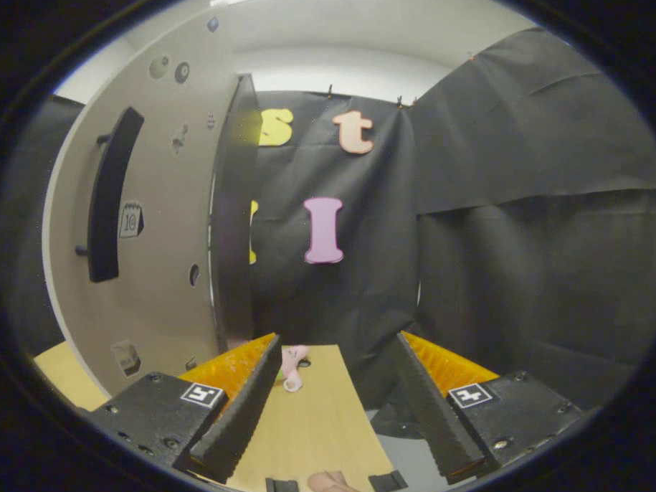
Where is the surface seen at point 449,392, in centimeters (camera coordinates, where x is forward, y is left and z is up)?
(6.5, -5.0, -7.0)

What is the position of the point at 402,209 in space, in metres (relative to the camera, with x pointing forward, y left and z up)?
(0.912, -0.308, 0.172)

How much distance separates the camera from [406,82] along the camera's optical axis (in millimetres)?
1008

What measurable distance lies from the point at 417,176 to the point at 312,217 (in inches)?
19.75

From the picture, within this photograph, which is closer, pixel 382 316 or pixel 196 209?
pixel 196 209

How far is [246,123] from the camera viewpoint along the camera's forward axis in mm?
538

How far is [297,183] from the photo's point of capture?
92.3 centimetres

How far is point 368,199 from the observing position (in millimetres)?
933

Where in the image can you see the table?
(314, 424)

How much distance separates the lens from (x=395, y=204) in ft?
3.004

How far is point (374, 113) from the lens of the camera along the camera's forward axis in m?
0.928

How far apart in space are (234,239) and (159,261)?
1.067 feet

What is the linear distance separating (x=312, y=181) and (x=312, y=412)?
0.946 metres

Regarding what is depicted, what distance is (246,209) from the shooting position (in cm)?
70.2

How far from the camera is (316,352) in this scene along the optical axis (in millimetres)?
862

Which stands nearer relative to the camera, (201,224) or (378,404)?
(201,224)

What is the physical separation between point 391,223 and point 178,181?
0.794 m
